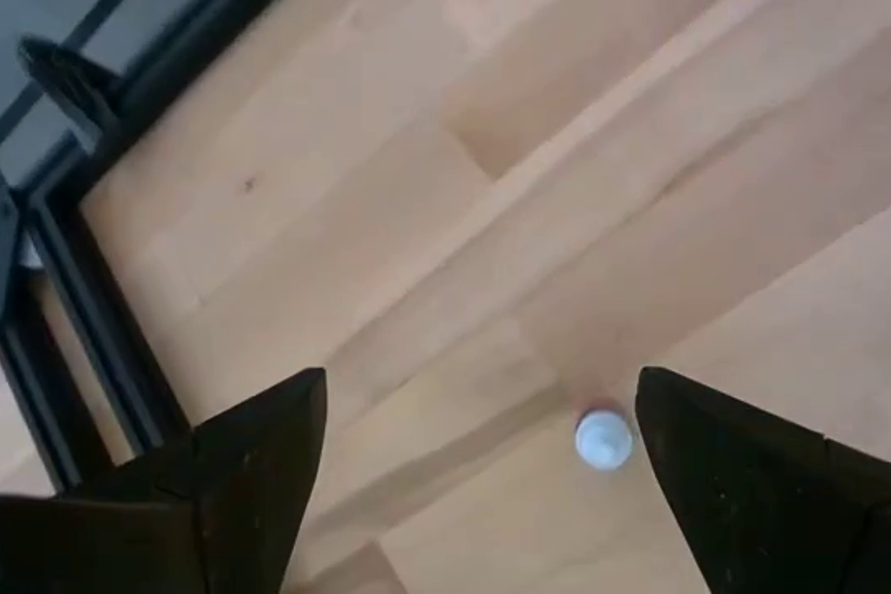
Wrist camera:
Relative to the end effector, the small bottle falls on the right.
Seen from the wrist camera, the small bottle sits off the gripper axis vertically, at 45mm down.
